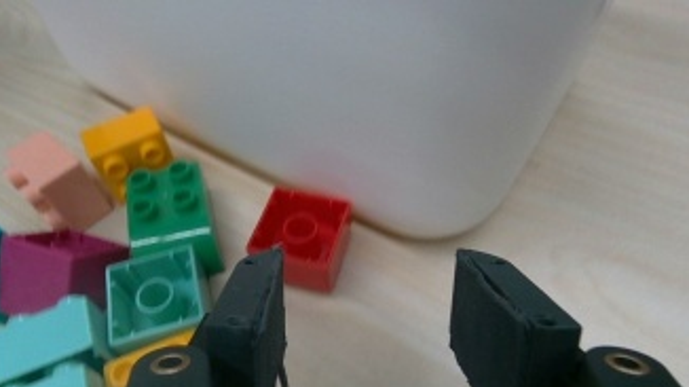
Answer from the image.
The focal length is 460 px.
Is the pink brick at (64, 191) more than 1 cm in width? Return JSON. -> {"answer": true}
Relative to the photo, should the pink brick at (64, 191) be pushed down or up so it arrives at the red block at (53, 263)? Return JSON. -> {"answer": "down"}
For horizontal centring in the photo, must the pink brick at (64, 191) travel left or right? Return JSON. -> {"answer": "right"}
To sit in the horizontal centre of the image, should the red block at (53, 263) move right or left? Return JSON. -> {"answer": "right"}
